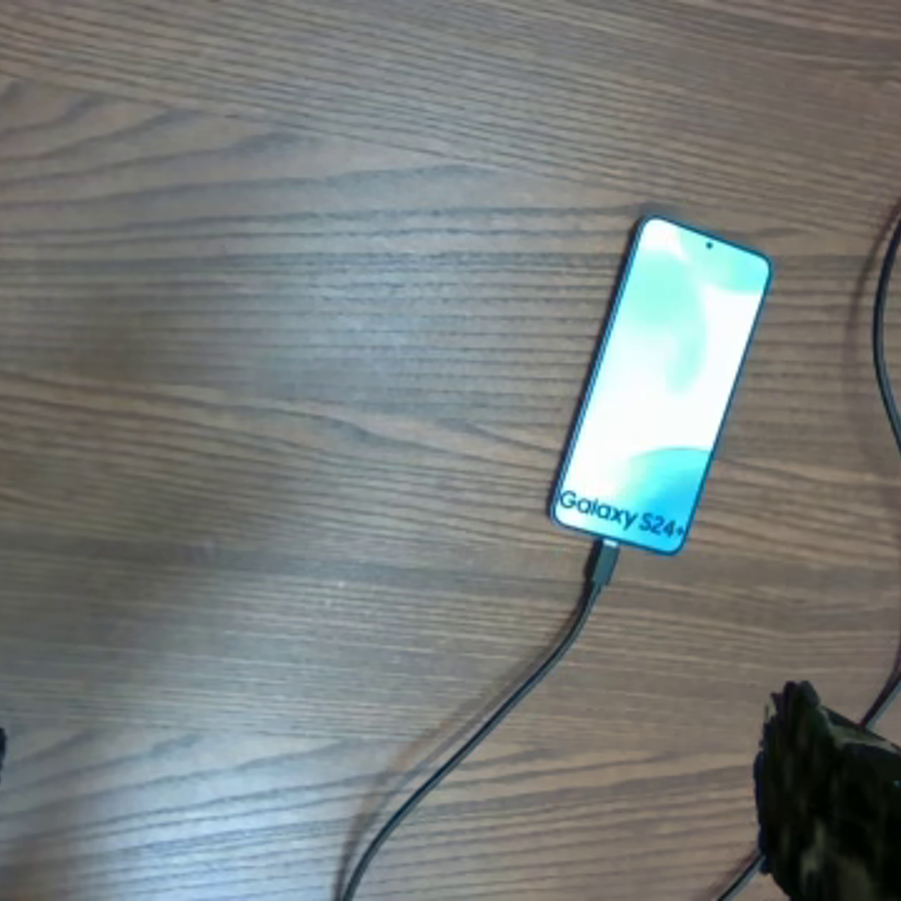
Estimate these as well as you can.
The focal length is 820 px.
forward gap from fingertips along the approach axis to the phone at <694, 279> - 32.5 cm
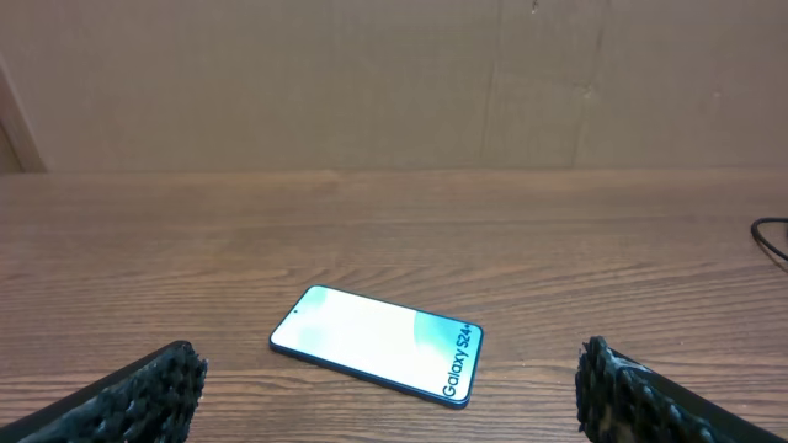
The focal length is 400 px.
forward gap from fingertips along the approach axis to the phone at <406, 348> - 15.9 cm
